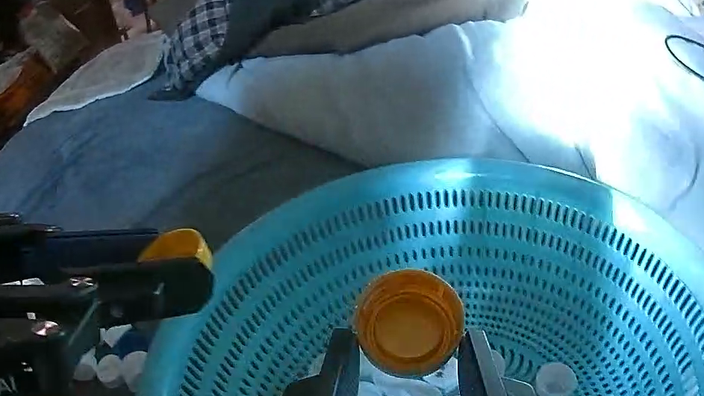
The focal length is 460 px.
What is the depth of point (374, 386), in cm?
32.0
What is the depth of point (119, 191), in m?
0.570
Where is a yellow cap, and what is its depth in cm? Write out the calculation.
Pixel: (408, 313)
Edges: (354, 322), (463, 322)
Span in pixels = 463 − 354 = 109 px
Physical span ≈ 2.8 cm
Depth = focal length × physical span / span in pixels = 460 × 2.8 / 109 = 11.8 cm
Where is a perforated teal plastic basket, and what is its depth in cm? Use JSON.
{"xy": [561, 266], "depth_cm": 34.2}
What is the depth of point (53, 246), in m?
0.127
